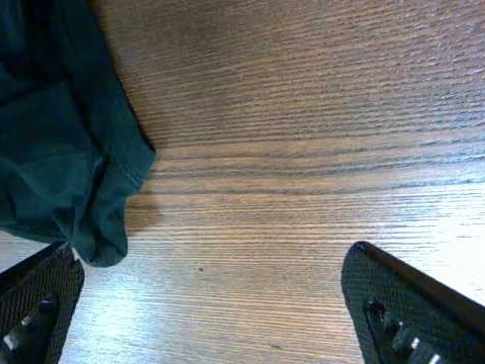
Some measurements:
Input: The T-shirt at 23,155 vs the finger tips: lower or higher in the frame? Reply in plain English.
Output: In the frame, the T-shirt at 23,155 appears higher than the finger tips.
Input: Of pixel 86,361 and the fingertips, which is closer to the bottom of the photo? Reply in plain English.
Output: Pixel 86,361 is nearer the bottom of the photo than the fingertips.
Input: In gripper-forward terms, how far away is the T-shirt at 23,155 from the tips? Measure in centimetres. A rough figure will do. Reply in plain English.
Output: Projected onto the approach axis, the distance from the fingertips to the T-shirt at 23,155 comes to 9 cm.
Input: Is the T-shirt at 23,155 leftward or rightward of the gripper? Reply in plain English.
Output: Compared with the jaws, the T-shirt at 23,155 is off to the left.
